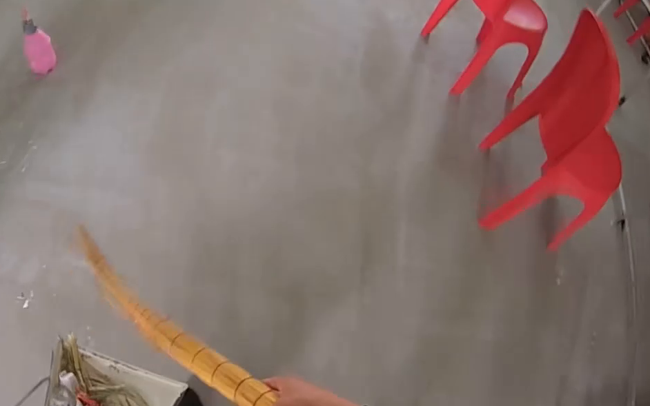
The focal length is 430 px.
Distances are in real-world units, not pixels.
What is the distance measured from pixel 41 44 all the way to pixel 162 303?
46.58 inches

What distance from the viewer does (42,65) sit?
141.0 cm

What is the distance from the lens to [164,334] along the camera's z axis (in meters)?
0.640

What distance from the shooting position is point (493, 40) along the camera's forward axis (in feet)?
5.199

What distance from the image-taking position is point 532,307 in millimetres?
1436

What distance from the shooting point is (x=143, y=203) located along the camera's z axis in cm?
126.6

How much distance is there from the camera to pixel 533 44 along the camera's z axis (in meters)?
1.564

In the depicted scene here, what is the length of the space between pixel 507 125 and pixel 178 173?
1212mm

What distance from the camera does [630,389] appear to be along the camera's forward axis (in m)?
1.346

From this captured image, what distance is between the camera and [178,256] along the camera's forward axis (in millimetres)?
1208

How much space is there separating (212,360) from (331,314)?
2.392 ft

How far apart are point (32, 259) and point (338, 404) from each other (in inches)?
47.33

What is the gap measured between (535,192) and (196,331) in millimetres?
1147

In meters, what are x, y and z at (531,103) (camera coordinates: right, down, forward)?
(0.753, -0.372, 1.389)

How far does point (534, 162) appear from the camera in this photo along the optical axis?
1.655m

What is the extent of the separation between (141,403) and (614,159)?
64.06 inches

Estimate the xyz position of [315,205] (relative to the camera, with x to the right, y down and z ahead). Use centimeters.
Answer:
(-3.3, 0.8, 142.0)

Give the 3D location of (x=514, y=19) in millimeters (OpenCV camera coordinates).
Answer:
(764, -743, 1465)
